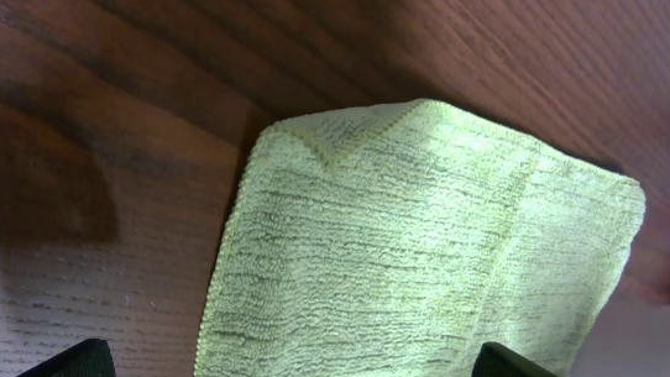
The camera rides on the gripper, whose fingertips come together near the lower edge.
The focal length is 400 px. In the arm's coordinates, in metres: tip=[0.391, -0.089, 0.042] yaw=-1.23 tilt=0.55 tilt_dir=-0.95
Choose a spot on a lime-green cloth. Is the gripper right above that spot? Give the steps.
Lime-green cloth: at (427, 239)
Where the gripper would land: (207, 278)
Gap right in the image ≈ 0.095 m
Gap up in the image ≈ 0.001 m
Image right, in the arm's axes = (cos(yaw), sin(yaw)) = (cos(-1.23), sin(-1.23)) = (0.334, -0.942)
Image up, in the arm's axes = (-sin(yaw), cos(yaw)) = (0.942, 0.334)
Move = gap right * image right + gap up * image up = 0.095 * (0.334, -0.942) + 0.001 * (0.942, 0.334) = (0.033, -0.089) m
New position = tip + move = (0.391, -0.089) + (0.033, -0.089) = (0.424, -0.178) m
Distance to move = sqrt(0.033^2 + (-0.089)^2) = 0.095 m
Lined up (within 0.02 m)? 0.095 >= 0.02, so no
